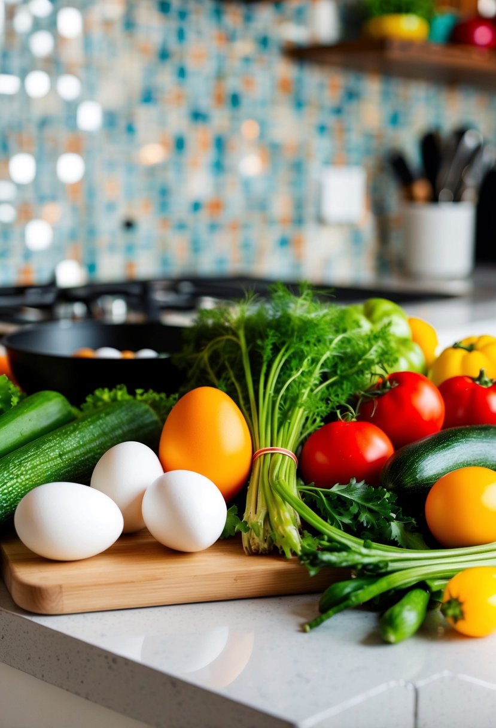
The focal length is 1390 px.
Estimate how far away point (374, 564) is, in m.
0.748
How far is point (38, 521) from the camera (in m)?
0.761
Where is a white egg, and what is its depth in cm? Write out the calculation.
Location: (67, 521)
Endpoints: (14, 518), (121, 524)
Span in pixels = √((121 - 14)² + (524 - 518)²) = 107 px
Real span ≈ 6.0 cm
Depth = focal length · real span / span in pixels = 1390 · 6.0 / 107 = 77.9 cm
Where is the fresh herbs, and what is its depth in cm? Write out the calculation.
Location: (280, 387)
Endpoints: (265, 552), (289, 293)
Span in pixels = √((289 - 265)² + (552 - 293)²) = 260 px
Real span ≈ 17.3 cm
Depth = focal length · real span / span in pixels = 1390 · 17.3 / 260 = 92.5 cm
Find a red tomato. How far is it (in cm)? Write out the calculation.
Location: (344, 454)
Endpoints: (300, 463), (392, 444)
Span in pixels = √((392 - 300)² + (463 - 444)²) = 94 px
Real span ≈ 5.9 cm
Depth = focal length · real span / span in pixels = 1390 · 5.9 / 94 = 87.2 cm
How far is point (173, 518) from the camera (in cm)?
77.9
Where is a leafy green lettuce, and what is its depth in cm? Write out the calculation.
Location: (123, 394)
Endpoints: (86, 398), (176, 401)
Span in pixels = √((176 - 86)² + (401 - 398)²) = 90 px
Real span ≈ 6.2 cm
Depth = focal length · real span / span in pixels = 1390 · 6.2 / 90 = 95.8 cm
